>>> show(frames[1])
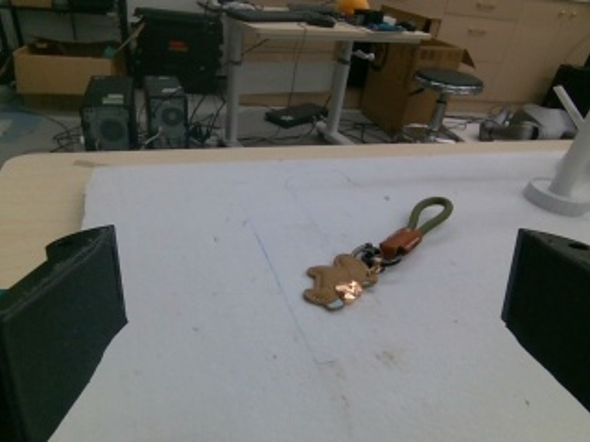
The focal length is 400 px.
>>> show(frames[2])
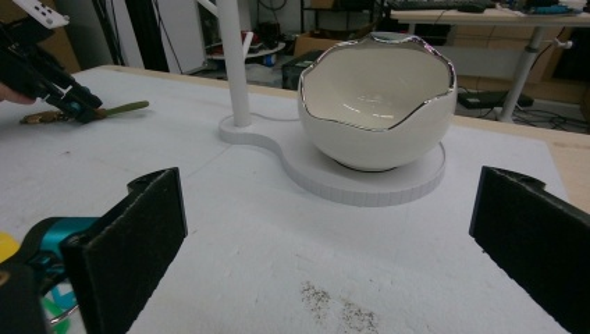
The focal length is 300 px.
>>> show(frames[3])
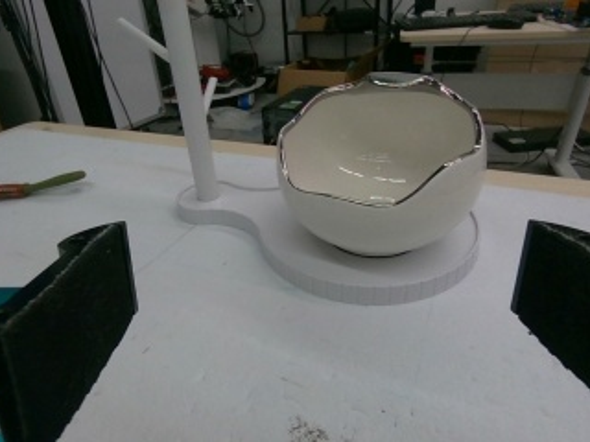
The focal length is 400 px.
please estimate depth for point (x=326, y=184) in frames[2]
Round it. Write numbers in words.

Twenty-six centimetres.

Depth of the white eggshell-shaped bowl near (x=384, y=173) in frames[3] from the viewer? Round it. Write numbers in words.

Thirty-one centimetres.

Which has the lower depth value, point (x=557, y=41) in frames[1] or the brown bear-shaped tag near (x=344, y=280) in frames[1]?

The brown bear-shaped tag near (x=344, y=280) in frames[1].

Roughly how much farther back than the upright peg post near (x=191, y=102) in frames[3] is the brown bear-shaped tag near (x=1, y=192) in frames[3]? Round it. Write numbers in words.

Nine centimetres.

